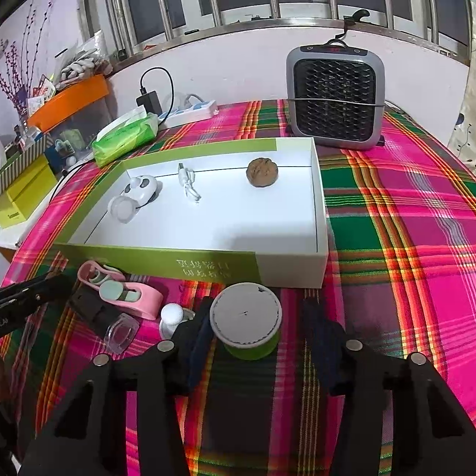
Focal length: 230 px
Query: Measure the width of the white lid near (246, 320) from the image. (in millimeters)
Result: ~33 millimeters.
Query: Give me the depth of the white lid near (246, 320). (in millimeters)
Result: ~99 millimeters.
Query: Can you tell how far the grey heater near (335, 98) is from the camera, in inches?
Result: ~8.0 inches.
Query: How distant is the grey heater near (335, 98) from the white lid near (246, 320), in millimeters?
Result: ~242 millimeters.
